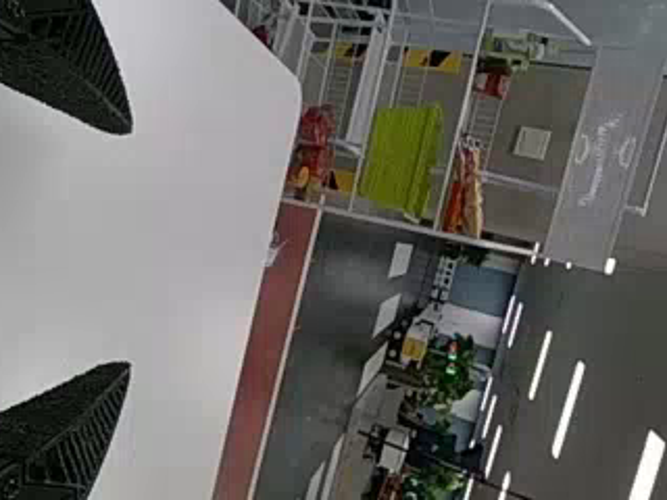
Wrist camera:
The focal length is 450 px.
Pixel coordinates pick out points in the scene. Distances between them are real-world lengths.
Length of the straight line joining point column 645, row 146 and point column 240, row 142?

191 cm

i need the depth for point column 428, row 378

871 cm

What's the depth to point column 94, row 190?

29 cm

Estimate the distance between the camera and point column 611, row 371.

475 cm

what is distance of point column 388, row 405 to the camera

846 cm

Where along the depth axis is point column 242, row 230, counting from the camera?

49 cm

